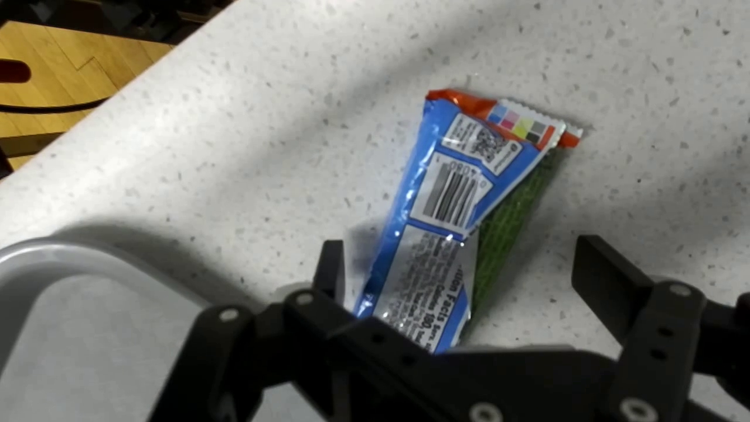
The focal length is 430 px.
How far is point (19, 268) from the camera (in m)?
0.162
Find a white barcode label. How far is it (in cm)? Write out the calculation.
Pixel: (457, 185)
Edge pixels: (441, 227), (464, 162)
Apparent span = √((464 − 441)² + (227 − 162)²) = 69 px
True span ≈ 2.3 cm
Distance = focal length × true span / apparent span = 430 × 2.3 / 69 = 14.3 cm
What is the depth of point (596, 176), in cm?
15.3
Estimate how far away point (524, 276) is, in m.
0.166
